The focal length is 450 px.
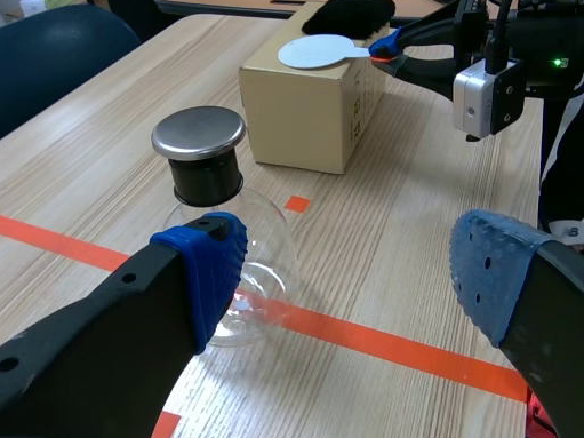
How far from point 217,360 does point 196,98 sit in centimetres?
37.6

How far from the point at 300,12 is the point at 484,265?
442mm

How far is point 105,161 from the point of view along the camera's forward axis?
0.50 m

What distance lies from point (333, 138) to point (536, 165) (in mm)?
203

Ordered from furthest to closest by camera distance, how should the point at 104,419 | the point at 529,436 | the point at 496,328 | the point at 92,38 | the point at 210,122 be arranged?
the point at 92,38
the point at 529,436
the point at 210,122
the point at 496,328
the point at 104,419

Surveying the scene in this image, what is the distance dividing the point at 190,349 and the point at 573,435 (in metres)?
0.09

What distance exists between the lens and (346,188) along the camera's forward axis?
42.9 cm

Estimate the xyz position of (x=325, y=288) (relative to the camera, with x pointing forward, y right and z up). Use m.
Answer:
(0.346, 0.026, -0.054)

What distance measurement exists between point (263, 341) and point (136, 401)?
0.765 feet

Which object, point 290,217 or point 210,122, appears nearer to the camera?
point 210,122

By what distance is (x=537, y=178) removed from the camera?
0.41m

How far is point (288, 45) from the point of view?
0.43 meters

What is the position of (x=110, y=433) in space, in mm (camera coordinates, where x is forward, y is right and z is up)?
(84, -33, -40)

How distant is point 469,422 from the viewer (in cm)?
26.4

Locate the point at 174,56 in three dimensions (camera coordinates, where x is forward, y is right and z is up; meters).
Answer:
(0.679, -0.177, 0.245)

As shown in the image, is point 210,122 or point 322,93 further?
point 322,93

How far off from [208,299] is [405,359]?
0.22m

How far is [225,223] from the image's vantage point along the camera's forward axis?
0.12 m

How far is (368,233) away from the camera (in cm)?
38.3

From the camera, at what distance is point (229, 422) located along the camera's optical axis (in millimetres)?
280

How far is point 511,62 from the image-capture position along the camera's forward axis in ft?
0.92

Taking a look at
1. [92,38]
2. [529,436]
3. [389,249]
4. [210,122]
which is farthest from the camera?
[92,38]

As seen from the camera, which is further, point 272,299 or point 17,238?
point 17,238
